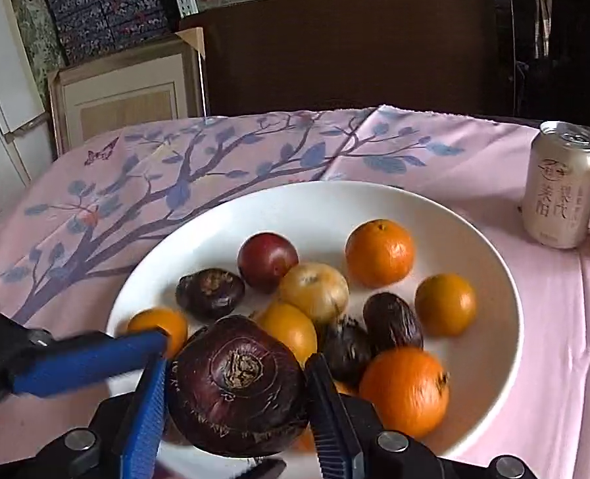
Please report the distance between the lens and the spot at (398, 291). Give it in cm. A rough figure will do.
26 cm.
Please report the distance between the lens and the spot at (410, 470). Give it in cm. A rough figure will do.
Depth: 7 cm.
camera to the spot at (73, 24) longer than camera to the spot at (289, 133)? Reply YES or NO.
YES
